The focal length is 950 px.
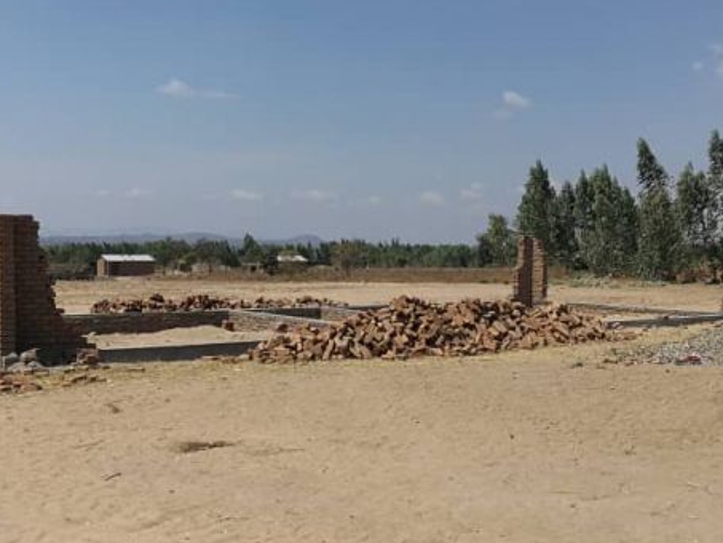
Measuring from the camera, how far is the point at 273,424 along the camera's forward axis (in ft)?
28.4

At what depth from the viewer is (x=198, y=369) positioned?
38.7 feet

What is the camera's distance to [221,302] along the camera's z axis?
2198 centimetres

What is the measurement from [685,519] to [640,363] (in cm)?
559

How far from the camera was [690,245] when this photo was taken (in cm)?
4108

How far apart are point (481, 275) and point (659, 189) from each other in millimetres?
10647

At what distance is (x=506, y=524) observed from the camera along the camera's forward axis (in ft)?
19.2

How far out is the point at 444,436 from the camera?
323 inches

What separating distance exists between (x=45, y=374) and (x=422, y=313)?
5615 mm

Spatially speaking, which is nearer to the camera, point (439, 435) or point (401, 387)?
point (439, 435)

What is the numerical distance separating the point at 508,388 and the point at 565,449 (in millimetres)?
2256

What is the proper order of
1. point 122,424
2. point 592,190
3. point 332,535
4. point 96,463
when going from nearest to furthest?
1. point 332,535
2. point 96,463
3. point 122,424
4. point 592,190

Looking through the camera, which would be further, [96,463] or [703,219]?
[703,219]

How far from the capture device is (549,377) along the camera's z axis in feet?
34.5

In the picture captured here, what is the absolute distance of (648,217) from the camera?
40.9 metres

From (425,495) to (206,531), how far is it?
5.24 feet

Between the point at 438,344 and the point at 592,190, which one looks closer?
the point at 438,344

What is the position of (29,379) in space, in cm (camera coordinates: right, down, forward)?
(-366, 119, 1047)

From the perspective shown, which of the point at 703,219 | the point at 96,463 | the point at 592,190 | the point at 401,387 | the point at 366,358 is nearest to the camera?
the point at 96,463

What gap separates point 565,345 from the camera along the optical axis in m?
14.2

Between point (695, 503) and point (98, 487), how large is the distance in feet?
13.3

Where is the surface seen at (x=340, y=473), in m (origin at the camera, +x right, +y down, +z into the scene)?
(-0.15, 1.50, 6.99)

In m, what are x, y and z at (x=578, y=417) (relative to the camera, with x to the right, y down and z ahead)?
(2.03, 1.36, 8.81)
